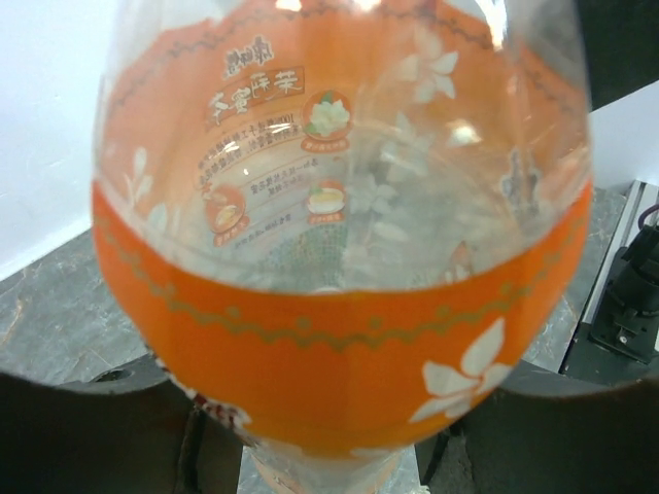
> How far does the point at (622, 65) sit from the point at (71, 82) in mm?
695 millimetres
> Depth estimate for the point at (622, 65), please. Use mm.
116 millimetres
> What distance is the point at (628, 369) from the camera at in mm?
482 millimetres
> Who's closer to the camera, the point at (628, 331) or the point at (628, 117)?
The point at (628, 331)
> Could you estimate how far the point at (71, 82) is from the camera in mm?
588 millimetres
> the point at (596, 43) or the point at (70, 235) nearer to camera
The point at (596, 43)
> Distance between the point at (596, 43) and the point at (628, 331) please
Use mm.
525 millimetres
